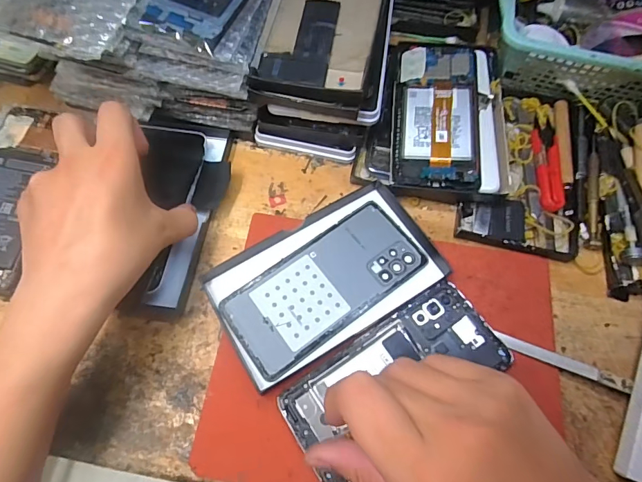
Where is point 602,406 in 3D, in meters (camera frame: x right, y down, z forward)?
(0.205, 0.120, 0.316)

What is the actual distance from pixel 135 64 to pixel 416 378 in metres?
0.317

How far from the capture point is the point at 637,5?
0.421m

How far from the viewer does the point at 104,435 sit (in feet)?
0.977

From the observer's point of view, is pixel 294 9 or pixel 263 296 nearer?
pixel 263 296

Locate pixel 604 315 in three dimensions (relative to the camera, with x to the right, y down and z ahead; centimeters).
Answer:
(22.6, 5.9, 34.3)

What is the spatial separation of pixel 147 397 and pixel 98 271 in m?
0.119

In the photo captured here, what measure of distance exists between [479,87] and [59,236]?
1.202ft

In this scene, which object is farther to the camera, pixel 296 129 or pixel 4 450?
pixel 296 129

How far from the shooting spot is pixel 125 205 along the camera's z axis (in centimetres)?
26.1

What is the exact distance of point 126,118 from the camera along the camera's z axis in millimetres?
281

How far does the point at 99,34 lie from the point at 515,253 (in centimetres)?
36.3

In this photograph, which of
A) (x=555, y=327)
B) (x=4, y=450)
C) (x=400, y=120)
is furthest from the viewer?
(x=400, y=120)

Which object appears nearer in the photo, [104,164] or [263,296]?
[104,164]

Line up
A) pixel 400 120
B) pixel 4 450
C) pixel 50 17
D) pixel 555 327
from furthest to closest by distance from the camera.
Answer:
pixel 400 120 → pixel 555 327 → pixel 50 17 → pixel 4 450

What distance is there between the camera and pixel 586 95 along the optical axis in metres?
0.406

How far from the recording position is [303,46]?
35.3 cm

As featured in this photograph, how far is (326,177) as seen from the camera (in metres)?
0.393

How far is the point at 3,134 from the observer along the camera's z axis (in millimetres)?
355

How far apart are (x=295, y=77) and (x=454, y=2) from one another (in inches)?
9.34

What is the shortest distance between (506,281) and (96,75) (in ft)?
1.289

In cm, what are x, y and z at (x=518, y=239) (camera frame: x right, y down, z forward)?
(16.5, -0.2, 35.5)

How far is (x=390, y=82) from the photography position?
0.404m
